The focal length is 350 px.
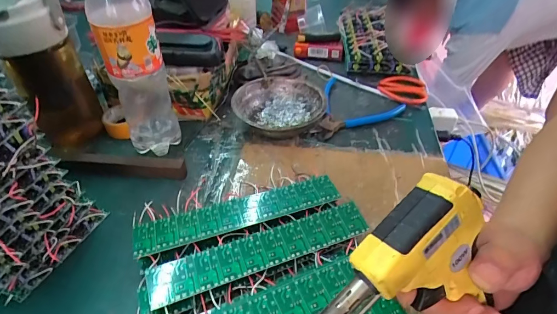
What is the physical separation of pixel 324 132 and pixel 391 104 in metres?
0.13

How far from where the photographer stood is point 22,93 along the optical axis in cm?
41.3

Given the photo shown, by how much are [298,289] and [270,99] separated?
12.68 inches

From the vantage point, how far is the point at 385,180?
1.384ft

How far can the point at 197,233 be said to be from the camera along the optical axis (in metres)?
0.33

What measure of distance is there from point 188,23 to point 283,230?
36.8cm

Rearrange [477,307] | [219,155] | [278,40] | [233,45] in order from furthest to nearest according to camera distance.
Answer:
[278,40] → [233,45] → [219,155] → [477,307]

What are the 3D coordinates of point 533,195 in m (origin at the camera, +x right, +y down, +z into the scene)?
(0.241, 0.037, 0.333)

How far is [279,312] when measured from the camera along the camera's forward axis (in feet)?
0.89

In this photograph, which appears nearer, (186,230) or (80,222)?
(186,230)

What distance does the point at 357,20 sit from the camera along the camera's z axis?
28.06 inches

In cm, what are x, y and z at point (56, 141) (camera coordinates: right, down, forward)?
(-30.3, -2.1, 47.9)

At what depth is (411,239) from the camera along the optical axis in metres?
0.20

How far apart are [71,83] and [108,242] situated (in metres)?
0.22

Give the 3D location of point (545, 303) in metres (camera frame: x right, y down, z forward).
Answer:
(0.192, 0.106, 0.253)

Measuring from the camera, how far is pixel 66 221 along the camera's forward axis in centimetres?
34.8

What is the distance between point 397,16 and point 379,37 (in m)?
0.45

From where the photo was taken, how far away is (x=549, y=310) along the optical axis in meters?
0.25

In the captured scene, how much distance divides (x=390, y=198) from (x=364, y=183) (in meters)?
0.03

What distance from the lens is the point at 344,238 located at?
0.33 metres

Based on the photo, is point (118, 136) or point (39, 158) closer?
point (39, 158)

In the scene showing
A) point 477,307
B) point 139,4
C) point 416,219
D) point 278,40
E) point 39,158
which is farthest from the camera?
point 278,40

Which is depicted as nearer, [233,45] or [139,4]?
[139,4]
